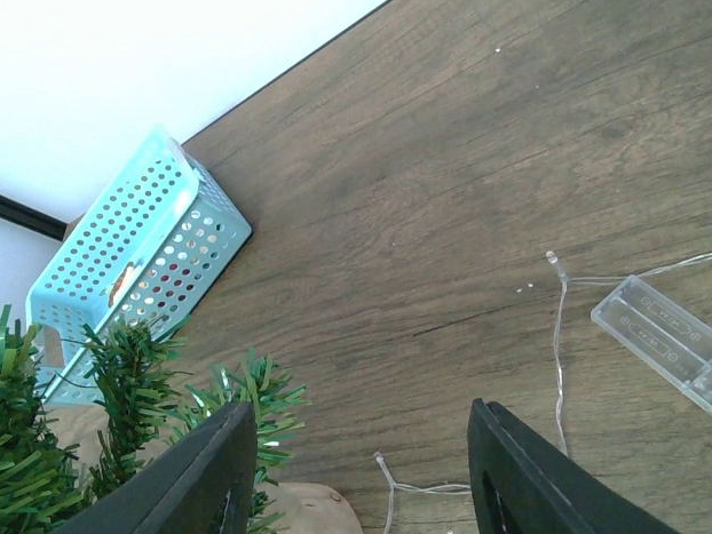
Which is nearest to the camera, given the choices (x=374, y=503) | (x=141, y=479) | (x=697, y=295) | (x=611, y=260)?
(x=141, y=479)

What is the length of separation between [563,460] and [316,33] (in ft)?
2.052

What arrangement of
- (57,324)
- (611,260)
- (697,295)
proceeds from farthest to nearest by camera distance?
(57,324) → (611,260) → (697,295)

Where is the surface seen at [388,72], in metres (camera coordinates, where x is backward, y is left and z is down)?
(-0.468, -0.034, -0.204)

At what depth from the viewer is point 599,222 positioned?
11.29 inches

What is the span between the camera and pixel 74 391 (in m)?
0.466

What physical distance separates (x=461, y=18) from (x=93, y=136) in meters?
0.592

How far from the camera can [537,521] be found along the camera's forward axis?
64mm

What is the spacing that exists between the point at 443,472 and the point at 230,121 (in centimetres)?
53.6

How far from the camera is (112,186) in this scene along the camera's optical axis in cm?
57.2

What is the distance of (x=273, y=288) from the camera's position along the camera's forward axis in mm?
440

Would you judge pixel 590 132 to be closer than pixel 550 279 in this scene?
No

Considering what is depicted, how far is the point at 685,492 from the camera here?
0.215 metres

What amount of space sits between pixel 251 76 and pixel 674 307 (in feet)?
1.937

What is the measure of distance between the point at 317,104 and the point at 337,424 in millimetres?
359

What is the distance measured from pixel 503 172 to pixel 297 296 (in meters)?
0.209

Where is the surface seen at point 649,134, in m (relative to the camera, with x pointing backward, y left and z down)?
(-0.290, -0.192, -0.087)

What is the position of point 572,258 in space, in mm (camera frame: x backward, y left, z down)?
(-288, -140, -5)

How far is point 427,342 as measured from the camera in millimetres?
324

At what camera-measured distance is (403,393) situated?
0.319m

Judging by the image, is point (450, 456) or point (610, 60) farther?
point (610, 60)

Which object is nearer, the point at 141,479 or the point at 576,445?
the point at 141,479

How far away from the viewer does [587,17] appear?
0.352 meters
